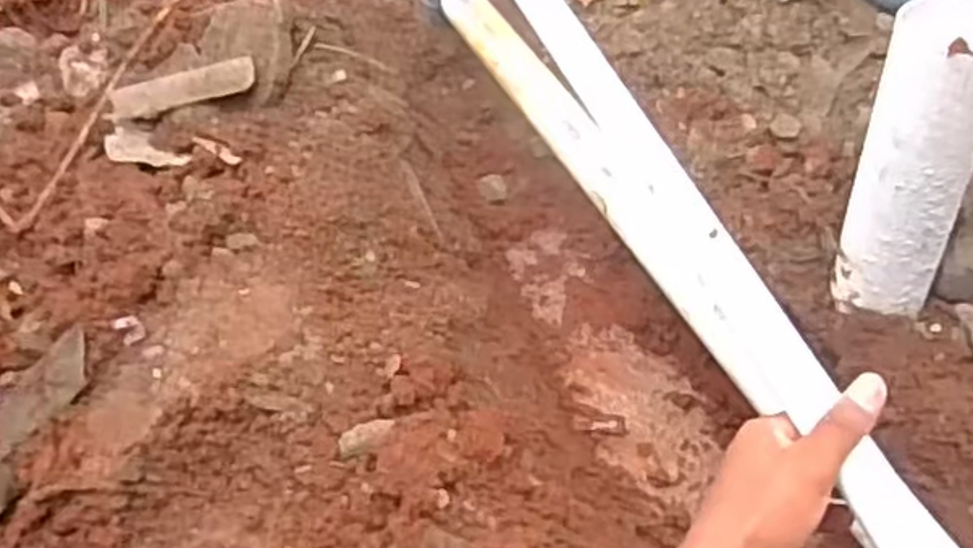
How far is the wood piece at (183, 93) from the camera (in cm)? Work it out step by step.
Opposite edges: (110, 112), (256, 71)
Actual span ≈ 17.0 cm
Apparent span = √((256 - 110)² + (112 - 71)²) = 152 px
Focal length ≈ 960 px
Distance = focal length · actual span / apparent span = 960 · 17.0 / 152 = 107.4 cm
